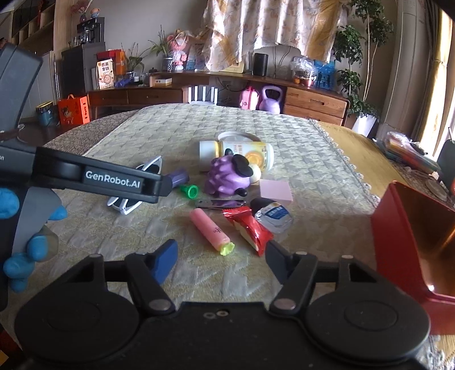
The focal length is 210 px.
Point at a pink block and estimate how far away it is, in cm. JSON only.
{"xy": [275, 190], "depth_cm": 26.5}
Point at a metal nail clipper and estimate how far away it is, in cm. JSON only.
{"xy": [218, 203], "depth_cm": 24.4}
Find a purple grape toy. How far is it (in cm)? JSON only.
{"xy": [224, 176], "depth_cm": 23.7}
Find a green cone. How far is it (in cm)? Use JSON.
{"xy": [189, 190], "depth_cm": 24.9}
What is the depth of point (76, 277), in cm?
6.5
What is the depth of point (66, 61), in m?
1.513
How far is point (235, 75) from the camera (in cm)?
153.2
